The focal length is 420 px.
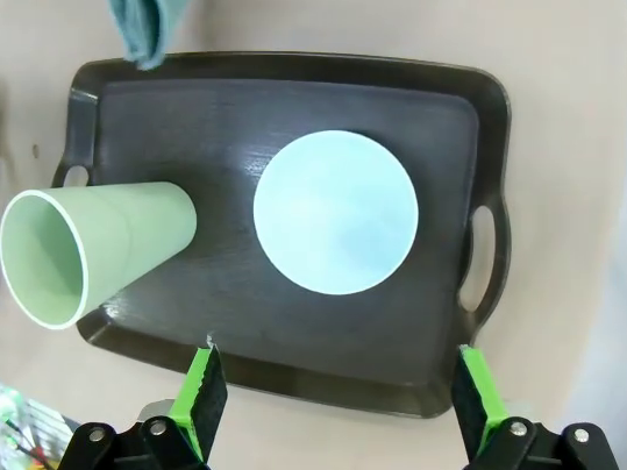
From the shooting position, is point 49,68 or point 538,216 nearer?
point 538,216

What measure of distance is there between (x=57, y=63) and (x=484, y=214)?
450 millimetres

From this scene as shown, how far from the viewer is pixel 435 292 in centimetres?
33.8

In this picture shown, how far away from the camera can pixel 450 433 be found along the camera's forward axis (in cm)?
36.7

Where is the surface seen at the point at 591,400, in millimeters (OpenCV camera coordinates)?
(997, 598, 1209)

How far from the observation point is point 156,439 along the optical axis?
0.090 meters

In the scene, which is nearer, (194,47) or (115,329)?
(194,47)

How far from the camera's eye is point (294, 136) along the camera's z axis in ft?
1.099

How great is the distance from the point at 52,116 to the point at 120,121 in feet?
0.336

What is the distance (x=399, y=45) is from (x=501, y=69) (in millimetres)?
84

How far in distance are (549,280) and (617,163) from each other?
0.388ft

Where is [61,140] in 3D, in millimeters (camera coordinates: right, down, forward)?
(-272, -102, 391)

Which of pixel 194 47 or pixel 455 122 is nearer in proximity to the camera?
pixel 455 122

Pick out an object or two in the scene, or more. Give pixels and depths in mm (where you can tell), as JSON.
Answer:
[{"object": "pale green cup", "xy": [97, 254], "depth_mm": 220}, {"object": "teal mat", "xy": [148, 1]}, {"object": "light blue bowl", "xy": [336, 213], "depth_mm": 289}]

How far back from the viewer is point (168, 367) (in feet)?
1.248

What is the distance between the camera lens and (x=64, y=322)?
22.8 cm

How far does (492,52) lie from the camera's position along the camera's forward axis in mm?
293

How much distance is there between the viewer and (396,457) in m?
0.384
